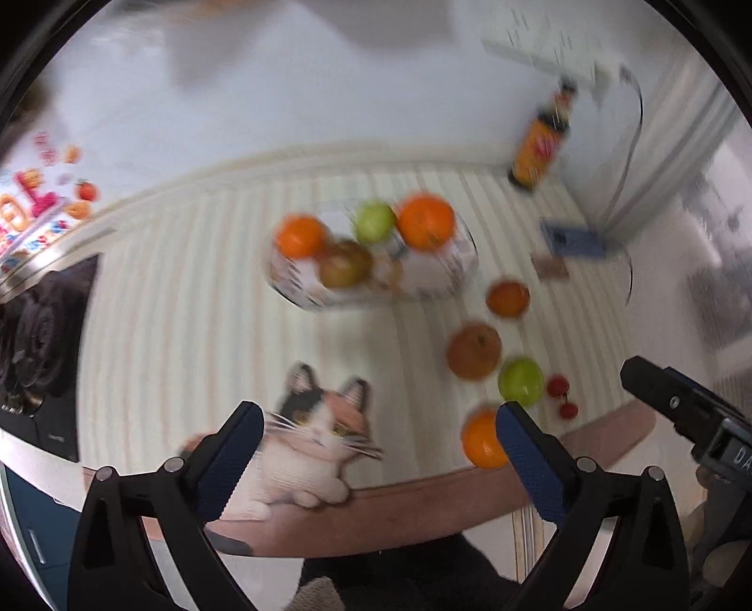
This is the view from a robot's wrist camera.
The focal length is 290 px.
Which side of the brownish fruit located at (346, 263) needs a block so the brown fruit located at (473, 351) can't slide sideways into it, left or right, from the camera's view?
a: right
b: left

a

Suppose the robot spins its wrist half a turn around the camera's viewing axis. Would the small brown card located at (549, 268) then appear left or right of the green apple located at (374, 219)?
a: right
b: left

b

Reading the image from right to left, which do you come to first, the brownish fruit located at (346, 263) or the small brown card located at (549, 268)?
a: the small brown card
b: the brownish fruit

a

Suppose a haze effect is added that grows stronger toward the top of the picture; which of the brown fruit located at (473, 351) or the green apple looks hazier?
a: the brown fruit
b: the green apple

b

